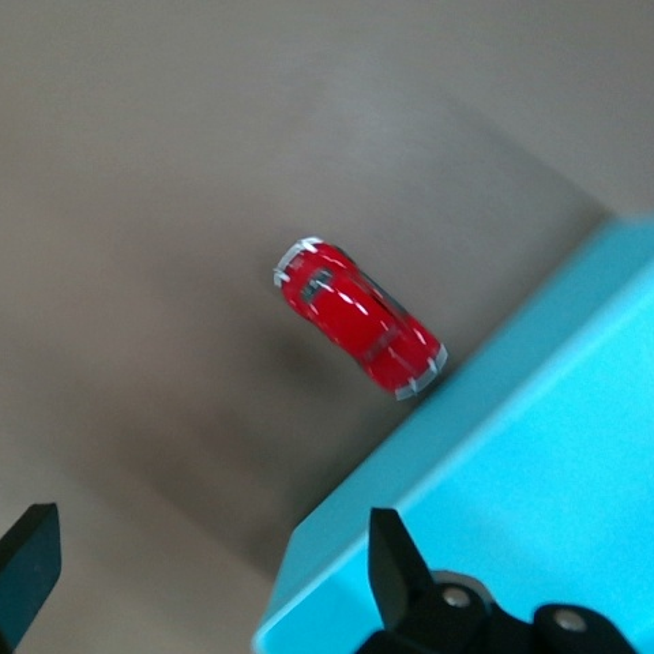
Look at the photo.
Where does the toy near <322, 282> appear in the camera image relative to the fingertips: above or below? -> above
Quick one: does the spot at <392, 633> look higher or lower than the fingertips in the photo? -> lower
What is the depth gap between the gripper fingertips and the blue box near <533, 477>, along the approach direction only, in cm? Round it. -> 18 cm
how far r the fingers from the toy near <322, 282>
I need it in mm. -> 178 mm
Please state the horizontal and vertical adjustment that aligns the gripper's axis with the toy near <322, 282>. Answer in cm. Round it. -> right 5 cm, up 7 cm
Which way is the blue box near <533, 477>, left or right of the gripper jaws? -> right
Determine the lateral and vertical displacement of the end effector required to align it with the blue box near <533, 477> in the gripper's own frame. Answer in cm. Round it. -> right 20 cm, down 6 cm
